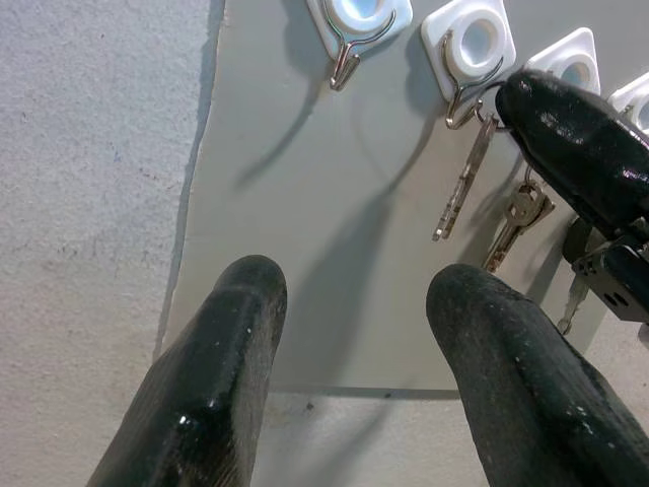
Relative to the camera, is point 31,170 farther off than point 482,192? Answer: No
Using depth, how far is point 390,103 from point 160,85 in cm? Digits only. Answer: 10.0
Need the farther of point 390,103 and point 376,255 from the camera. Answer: point 376,255
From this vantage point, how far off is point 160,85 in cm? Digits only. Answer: 16.5
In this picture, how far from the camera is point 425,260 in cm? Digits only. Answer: 23.1
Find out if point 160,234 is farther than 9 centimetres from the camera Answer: Yes
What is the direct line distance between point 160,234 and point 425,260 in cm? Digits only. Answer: 13.8
